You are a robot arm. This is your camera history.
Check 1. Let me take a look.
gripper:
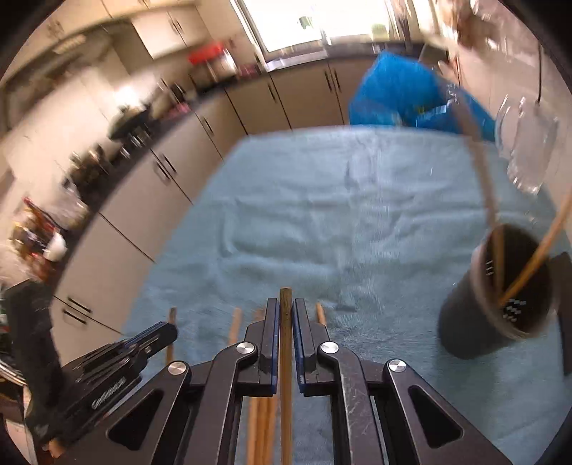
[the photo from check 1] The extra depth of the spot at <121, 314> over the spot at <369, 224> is 51.2 centimetres.
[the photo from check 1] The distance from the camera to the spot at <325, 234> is 26.0 centimetres.
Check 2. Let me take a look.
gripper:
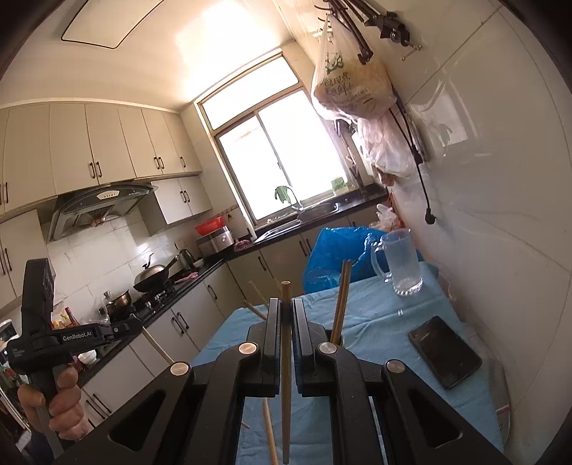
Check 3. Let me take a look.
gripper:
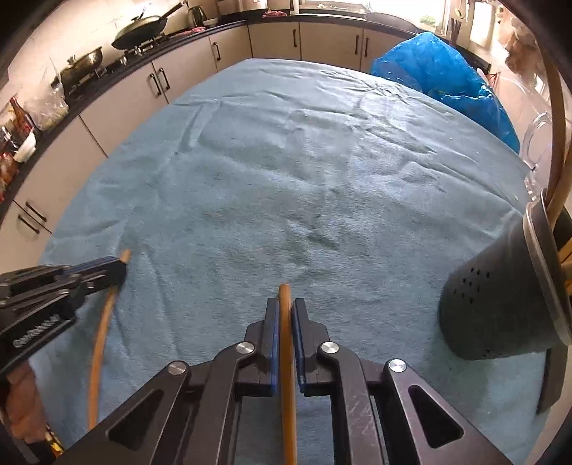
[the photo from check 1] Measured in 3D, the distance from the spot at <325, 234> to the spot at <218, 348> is 18.1 centimetres.
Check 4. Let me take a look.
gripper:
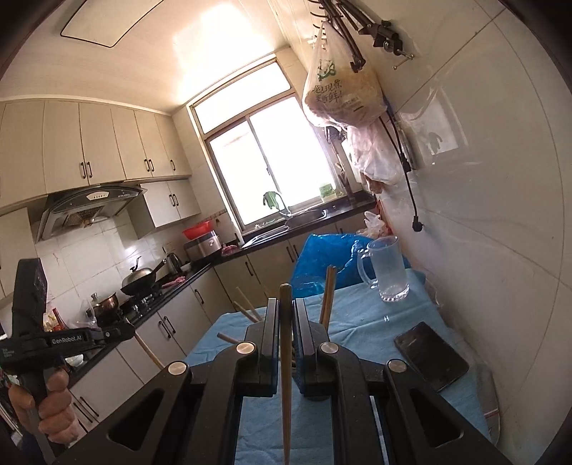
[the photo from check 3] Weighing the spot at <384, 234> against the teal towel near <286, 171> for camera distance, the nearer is the spot at <384, 234>.
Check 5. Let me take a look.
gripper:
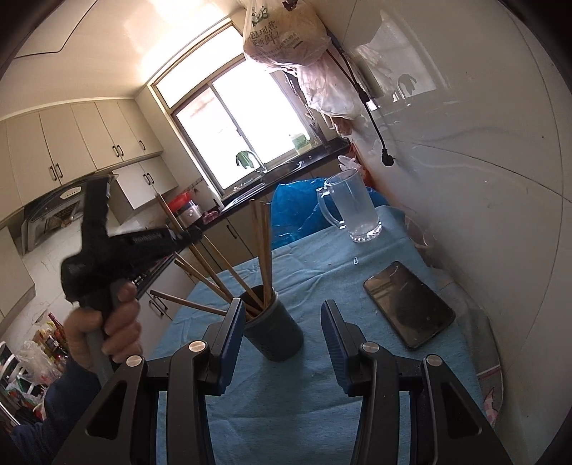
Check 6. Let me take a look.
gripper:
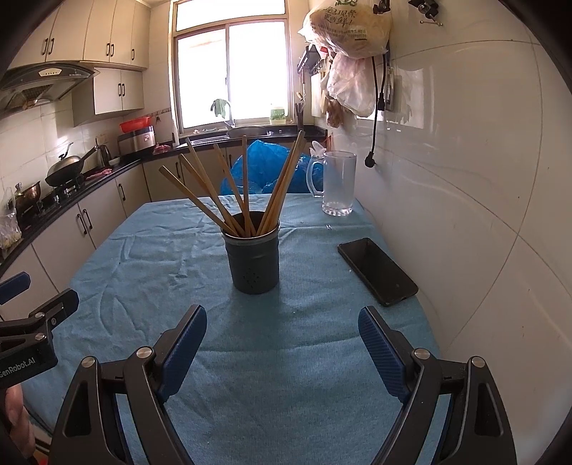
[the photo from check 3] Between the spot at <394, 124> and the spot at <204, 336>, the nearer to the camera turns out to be the spot at <204, 336>.
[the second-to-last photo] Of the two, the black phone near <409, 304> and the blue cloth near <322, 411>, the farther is the black phone.
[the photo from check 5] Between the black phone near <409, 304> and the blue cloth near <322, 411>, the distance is 18.2 centimetres.
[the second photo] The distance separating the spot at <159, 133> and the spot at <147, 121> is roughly 18.8 centimetres.
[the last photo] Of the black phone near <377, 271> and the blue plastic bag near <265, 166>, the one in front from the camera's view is the black phone.
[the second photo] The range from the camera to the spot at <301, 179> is 213.8 centimetres.
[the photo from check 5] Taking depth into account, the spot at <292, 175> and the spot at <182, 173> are 135.2 centimetres apart.
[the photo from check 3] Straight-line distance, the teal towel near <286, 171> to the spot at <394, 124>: 15.8 centimetres.
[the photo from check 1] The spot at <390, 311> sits 18.3 centimetres from the camera.
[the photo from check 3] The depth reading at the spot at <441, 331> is 11.2 centimetres.
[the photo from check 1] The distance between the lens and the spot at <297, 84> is 105.8 centimetres.
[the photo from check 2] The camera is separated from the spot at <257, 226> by 241.2 centimetres.
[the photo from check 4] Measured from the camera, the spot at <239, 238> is 205.2 centimetres away.
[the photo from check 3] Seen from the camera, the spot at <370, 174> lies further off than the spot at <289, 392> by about 7.1 centimetres.
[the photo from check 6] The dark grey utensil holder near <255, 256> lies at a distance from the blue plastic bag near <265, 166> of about 66.8 centimetres.
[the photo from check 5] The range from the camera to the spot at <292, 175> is 147.2 centimetres.
